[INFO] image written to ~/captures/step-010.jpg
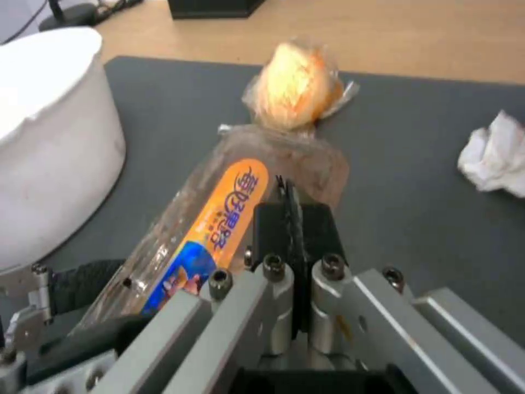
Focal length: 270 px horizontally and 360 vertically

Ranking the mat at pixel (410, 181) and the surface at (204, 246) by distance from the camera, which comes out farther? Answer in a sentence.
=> Out of the mat at pixel (410, 181) and the surface at (204, 246), the one further from the camera is the mat at pixel (410, 181).
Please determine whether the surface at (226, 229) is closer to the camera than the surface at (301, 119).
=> Yes.
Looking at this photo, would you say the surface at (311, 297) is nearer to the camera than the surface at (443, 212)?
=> Yes.
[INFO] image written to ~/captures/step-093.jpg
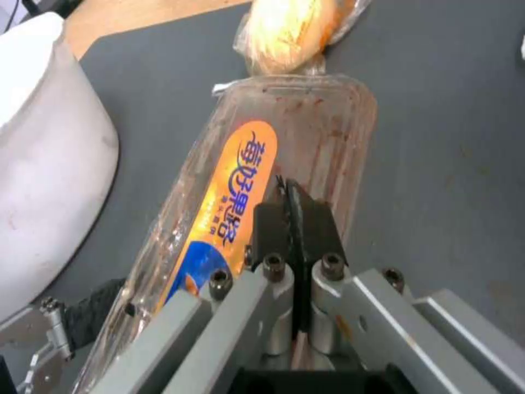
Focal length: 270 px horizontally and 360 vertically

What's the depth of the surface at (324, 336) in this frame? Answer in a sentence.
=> The surface at (324, 336) lies at roughly 9.4 centimetres from the camera.
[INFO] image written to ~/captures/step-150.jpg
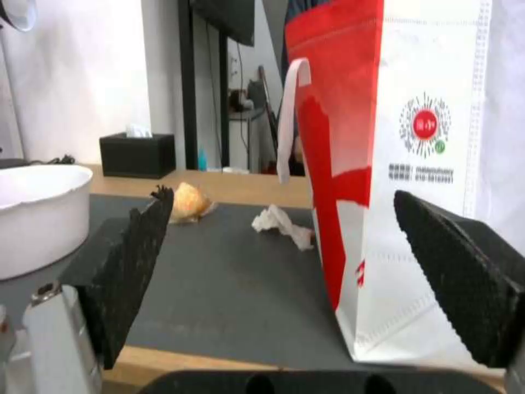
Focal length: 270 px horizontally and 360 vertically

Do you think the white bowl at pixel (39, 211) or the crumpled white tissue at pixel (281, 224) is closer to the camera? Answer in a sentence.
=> Of the white bowl at pixel (39, 211) and the crumpled white tissue at pixel (281, 224), the shallower in depth is the white bowl.
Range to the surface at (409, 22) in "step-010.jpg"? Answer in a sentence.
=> The scene depth at the surface at (409, 22) in "step-010.jpg" is 38.4 centimetres.
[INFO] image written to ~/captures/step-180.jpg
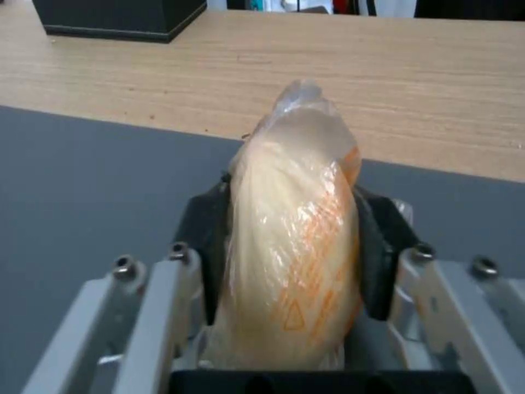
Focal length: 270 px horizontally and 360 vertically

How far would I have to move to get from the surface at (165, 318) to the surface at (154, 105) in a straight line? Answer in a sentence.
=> As the crow flies, the surface at (165, 318) to the surface at (154, 105) is 20.1 centimetres.
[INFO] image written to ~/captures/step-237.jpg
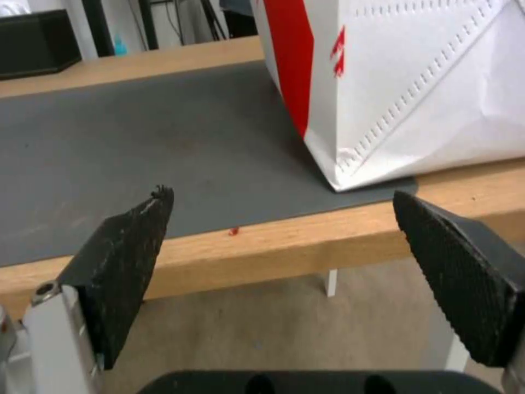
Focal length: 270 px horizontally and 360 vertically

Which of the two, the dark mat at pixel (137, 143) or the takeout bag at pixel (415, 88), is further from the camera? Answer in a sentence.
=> Of the dark mat at pixel (137, 143) and the takeout bag at pixel (415, 88), the one with the larger depth is the dark mat.
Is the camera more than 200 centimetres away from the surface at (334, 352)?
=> No.
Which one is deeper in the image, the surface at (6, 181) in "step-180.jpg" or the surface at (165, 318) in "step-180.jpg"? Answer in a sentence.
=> Measured from the camera, the farther of the surface at (165, 318) in "step-180.jpg" and the surface at (6, 181) in "step-180.jpg" is the surface at (6, 181) in "step-180.jpg".
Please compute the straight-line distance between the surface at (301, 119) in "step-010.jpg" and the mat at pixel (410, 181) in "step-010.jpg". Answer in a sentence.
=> As the crow flies, the surface at (301, 119) in "step-010.jpg" to the mat at pixel (410, 181) in "step-010.jpg" is 10.1 centimetres.
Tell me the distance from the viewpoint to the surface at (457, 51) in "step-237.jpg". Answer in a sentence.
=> The distance from the camera to the surface at (457, 51) in "step-237.jpg" is 17.5 centimetres.
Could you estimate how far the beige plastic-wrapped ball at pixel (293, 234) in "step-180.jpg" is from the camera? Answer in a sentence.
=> The beige plastic-wrapped ball at pixel (293, 234) in "step-180.jpg" has a depth from the camera of 9.2 centimetres.
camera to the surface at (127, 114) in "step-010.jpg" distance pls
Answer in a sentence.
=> The estimated depth of the surface at (127, 114) in "step-010.jpg" from the camera is 36.6 centimetres.
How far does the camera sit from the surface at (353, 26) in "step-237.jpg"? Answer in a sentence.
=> Seen from the camera, the surface at (353, 26) in "step-237.jpg" lies at a depth of 17.0 centimetres.
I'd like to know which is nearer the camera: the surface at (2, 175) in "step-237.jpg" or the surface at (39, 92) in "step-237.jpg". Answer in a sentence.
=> Of the surface at (2, 175) in "step-237.jpg" and the surface at (39, 92) in "step-237.jpg", the shallower in depth is the surface at (2, 175) in "step-237.jpg".
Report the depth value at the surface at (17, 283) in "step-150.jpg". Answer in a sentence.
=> The surface at (17, 283) in "step-150.jpg" has a depth from the camera of 39.2 centimetres.
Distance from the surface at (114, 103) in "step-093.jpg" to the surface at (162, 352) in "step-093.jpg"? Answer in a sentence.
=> A string stretched from the surface at (162, 352) in "step-093.jpg" to the surface at (114, 103) in "step-093.jpg" would measure 33.5 centimetres.
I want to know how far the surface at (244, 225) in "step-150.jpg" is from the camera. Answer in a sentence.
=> Relative to the camera, the surface at (244, 225) in "step-150.jpg" sits at a depth of 57.1 centimetres.
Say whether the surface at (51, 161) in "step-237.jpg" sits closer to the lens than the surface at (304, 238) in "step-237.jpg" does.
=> No.
